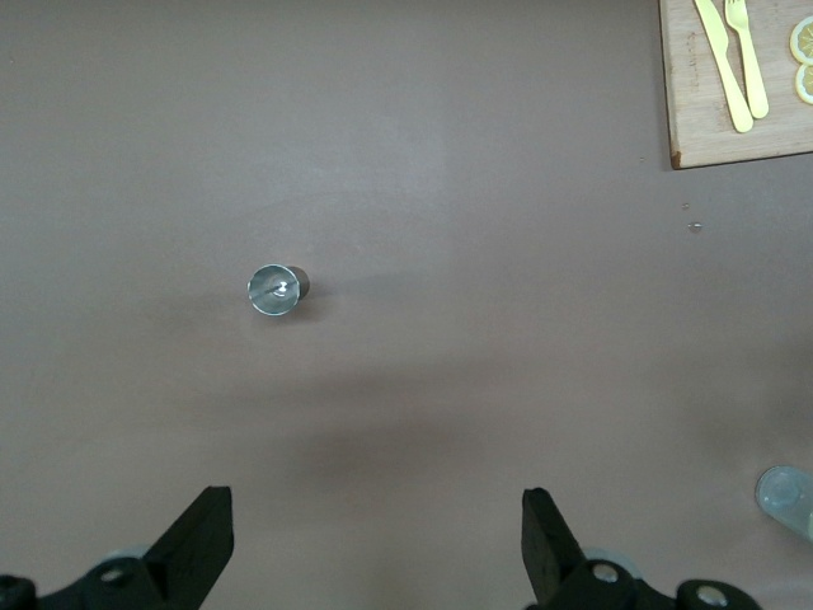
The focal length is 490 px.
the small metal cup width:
5.9 centimeters
